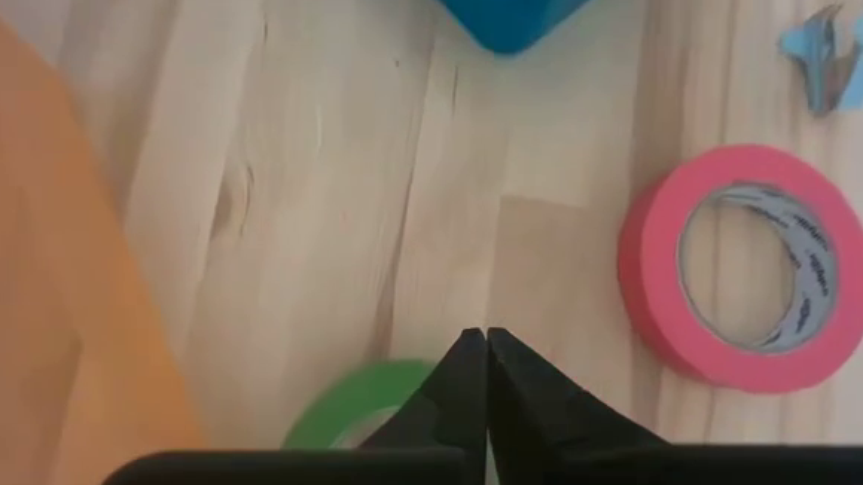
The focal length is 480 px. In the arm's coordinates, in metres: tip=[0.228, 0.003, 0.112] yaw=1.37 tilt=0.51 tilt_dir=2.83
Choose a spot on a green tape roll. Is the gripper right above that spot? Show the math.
Green tape roll: pixel (375, 390)
Spot straight below the gripper: (448, 341)
Offset right in the image ≈ -0.033 m
Offset up in the image ≈ -0.022 m
Image right, in the arm's axes = (cos(yaw), sin(yaw)) = (cos(1.37), sin(1.37)) = (0.199, 0.980)
Image up, in the arm's axes = (-sin(yaw), cos(yaw)) = (-0.980, 0.199)
Move = offset right × image right + offset up × image up = -0.033 × (0.199, 0.980) + (-0.022) × (-0.980, 0.199) = (0.015, -0.037) m
New position = tip + move = (0.228, 0.003) + (0.015, -0.037) = (0.243, -0.034) m
Distance to move = √(0.015² + (-0.037)²) = 0.040 m
Lined up (within 0.02 m)? 0.040 ≥ 0.02, so no
